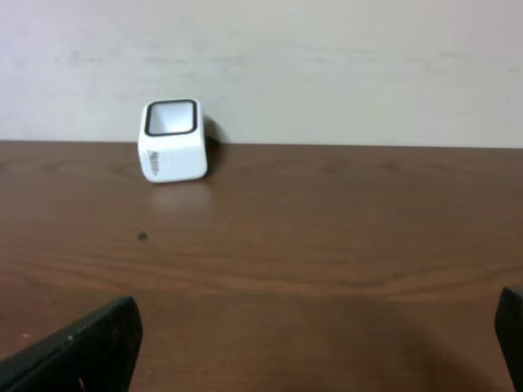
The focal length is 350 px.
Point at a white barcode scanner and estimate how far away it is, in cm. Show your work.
Location: (170, 137)
Endpoints: (137, 144), (203, 137)
Span in the image = sqrt((203 - 137)^2 + (144 - 137)^2) = 66 px
Actual span: about 8.6 cm
Distance = focal length * actual span / span in the image = 350 * 8.6 / 66 = 45.6 cm
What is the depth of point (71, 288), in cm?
32.8
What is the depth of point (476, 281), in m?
0.330
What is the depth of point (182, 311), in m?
0.303
